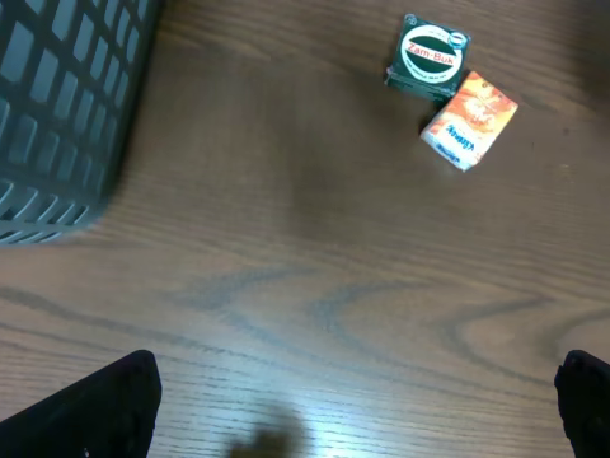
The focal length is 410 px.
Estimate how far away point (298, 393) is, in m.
0.341
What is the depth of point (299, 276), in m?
0.354
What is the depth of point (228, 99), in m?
0.367
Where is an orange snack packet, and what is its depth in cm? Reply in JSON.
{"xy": [460, 134], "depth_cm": 35.4}
